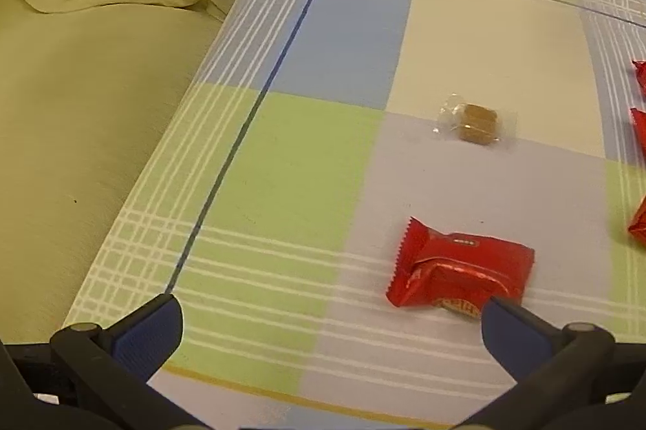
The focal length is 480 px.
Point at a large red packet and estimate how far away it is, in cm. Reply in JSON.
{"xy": [458, 272], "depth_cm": 20.3}
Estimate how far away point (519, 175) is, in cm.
26.9
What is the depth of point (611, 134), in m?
0.289
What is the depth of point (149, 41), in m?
0.856
